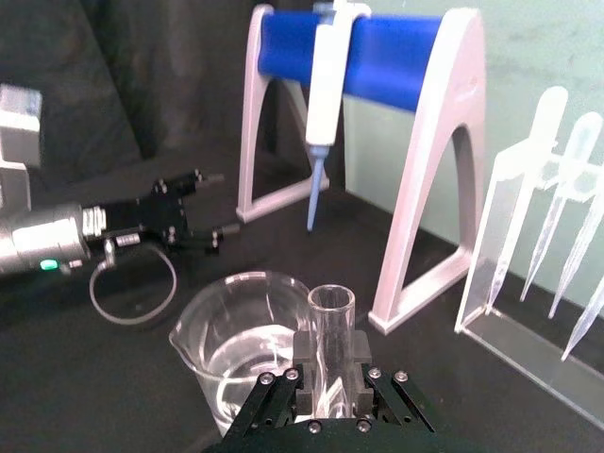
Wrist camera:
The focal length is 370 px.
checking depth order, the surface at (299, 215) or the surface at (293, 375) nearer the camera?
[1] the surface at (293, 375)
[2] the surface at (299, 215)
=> 1
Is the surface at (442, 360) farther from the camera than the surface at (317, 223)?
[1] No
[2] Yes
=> 1
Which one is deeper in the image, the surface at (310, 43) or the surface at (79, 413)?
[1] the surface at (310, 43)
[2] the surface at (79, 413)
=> 1
